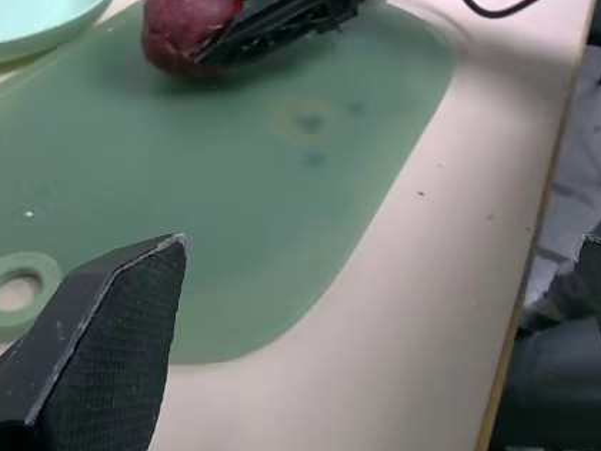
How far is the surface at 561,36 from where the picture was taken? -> 400 mm
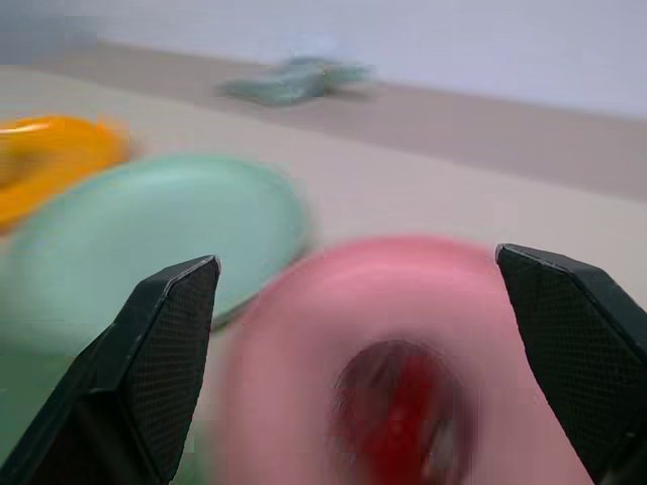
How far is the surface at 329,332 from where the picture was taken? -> 211 mm
